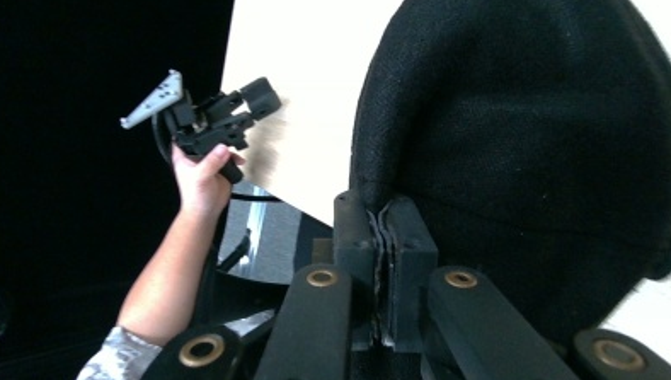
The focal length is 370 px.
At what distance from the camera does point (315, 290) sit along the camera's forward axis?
70 millimetres

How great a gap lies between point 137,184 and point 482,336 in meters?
1.323

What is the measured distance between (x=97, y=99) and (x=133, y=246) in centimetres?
50.1

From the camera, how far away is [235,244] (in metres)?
1.910

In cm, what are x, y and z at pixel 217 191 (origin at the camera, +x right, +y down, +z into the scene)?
(-15.9, 0.2, 50.1)

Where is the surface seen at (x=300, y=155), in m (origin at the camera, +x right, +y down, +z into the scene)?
(-0.047, -0.046, 0.499)

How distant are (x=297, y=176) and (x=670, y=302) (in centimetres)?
39.2

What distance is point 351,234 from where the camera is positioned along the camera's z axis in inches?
3.47

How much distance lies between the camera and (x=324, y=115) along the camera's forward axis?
0.466 meters

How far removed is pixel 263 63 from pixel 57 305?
1.155 meters

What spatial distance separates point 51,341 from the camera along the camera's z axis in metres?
1.170

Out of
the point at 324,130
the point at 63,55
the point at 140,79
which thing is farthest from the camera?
the point at 140,79

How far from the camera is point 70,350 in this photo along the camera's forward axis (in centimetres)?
115.5

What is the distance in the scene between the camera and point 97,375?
463 millimetres

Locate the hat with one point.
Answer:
(530, 145)

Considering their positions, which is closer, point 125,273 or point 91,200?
point 91,200

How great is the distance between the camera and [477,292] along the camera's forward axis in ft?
0.228

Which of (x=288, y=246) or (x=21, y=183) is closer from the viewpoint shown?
(x=21, y=183)
